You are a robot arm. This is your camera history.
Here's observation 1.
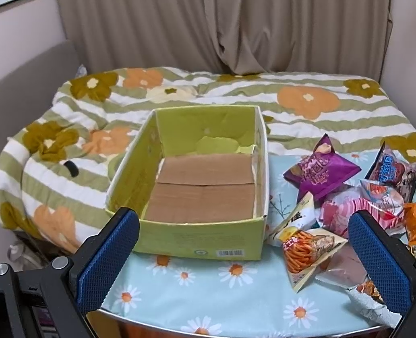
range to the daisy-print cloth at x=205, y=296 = 364 mm
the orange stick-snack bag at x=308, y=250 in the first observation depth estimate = 321 mm
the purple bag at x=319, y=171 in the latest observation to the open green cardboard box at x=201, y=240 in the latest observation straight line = 247 mm
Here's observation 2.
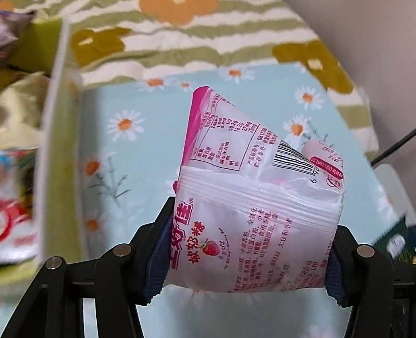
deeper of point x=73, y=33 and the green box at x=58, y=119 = point x=73, y=33
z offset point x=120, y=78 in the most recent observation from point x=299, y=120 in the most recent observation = 228 mm
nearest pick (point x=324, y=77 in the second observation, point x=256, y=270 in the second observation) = point x=256, y=270 in the second observation
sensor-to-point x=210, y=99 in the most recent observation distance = 123 mm
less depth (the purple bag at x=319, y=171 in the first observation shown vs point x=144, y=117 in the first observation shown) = the purple bag at x=319, y=171 in the first observation shown
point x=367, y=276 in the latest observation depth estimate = 62 mm
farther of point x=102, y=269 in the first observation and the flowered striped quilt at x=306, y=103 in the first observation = the flowered striped quilt at x=306, y=103 in the first observation
